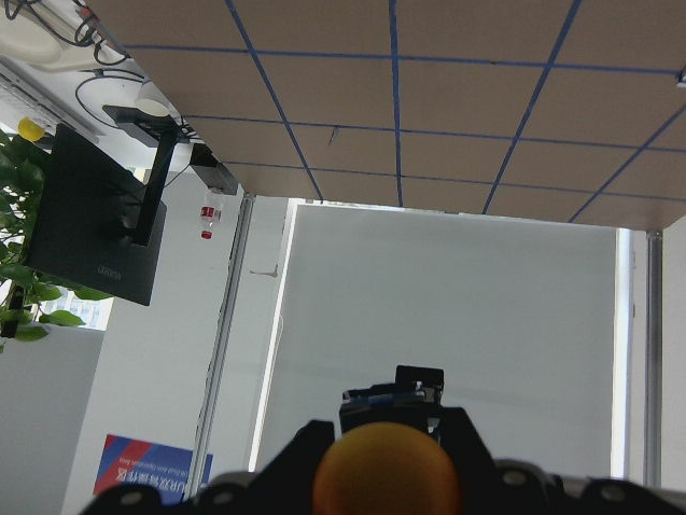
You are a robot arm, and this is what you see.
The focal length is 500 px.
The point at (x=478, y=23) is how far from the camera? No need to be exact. The point at (x=478, y=23) is at a depth of 2 feet.
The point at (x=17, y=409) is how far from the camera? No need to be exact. The point at (x=17, y=409) is at a depth of 9 feet.
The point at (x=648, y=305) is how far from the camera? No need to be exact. The point at (x=648, y=305) is at a depth of 4 feet.
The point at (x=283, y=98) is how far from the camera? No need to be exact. The point at (x=283, y=98) is at a depth of 3 feet.
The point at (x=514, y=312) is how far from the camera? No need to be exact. The point at (x=514, y=312) is at a depth of 8 feet.
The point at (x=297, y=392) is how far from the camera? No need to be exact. The point at (x=297, y=392) is at a depth of 8 feet.
